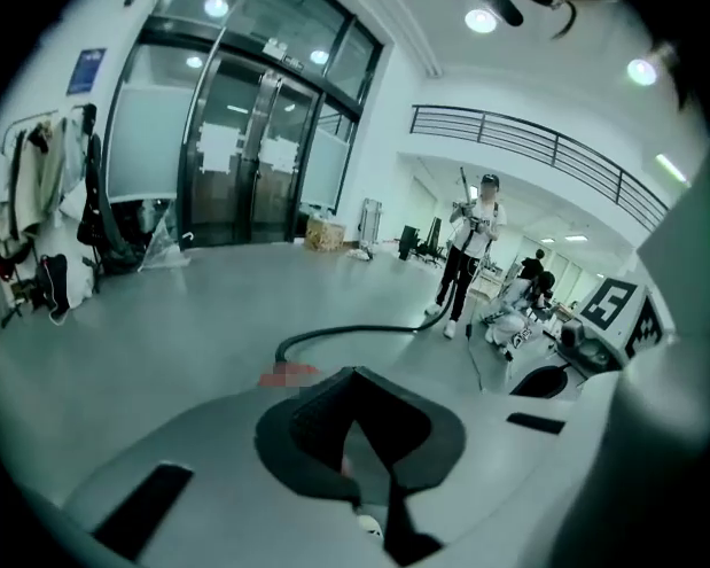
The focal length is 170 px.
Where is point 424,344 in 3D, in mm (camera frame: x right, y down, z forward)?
(577, 503, 1328)

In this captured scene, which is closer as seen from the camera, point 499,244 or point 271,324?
point 271,324

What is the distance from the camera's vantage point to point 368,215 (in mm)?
3603

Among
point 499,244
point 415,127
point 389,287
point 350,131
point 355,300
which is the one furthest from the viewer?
point 499,244

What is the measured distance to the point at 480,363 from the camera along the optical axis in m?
1.25

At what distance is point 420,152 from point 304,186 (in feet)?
8.68

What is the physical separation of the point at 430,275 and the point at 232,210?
3.63m

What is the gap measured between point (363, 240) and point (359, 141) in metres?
2.01

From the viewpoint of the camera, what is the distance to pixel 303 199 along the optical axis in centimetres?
268.0

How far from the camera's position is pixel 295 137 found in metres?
1.98

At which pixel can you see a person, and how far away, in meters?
(467, 261), 1.431 meters

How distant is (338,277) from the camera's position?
6.875 ft

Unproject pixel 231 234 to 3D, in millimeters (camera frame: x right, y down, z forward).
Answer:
(-1706, -678, 2029)

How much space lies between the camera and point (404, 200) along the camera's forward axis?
467.7 cm

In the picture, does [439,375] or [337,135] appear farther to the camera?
[337,135]

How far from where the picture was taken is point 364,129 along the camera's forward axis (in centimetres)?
253.4

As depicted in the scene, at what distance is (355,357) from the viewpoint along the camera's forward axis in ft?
3.37

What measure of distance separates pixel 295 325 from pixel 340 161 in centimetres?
307.2
